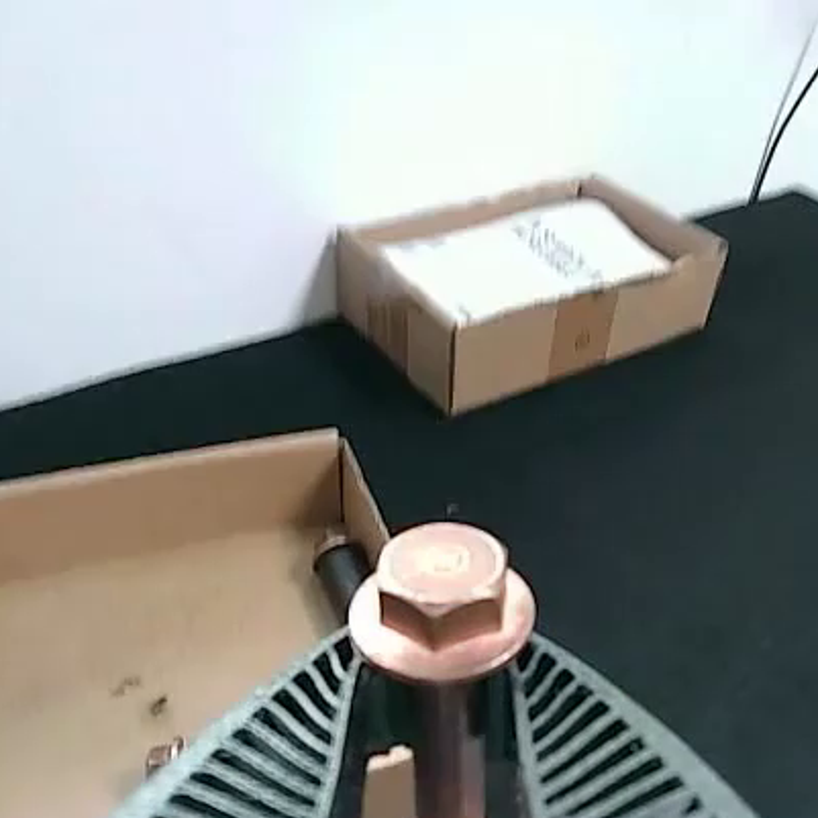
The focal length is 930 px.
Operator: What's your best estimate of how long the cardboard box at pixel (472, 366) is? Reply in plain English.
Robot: Maybe 211 millimeters.
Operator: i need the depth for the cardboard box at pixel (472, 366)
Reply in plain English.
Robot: It's 448 millimeters away.
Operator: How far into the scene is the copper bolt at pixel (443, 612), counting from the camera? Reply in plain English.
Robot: Depth: 108 millimeters.
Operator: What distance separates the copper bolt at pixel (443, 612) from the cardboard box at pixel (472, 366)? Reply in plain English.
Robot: 347 millimeters
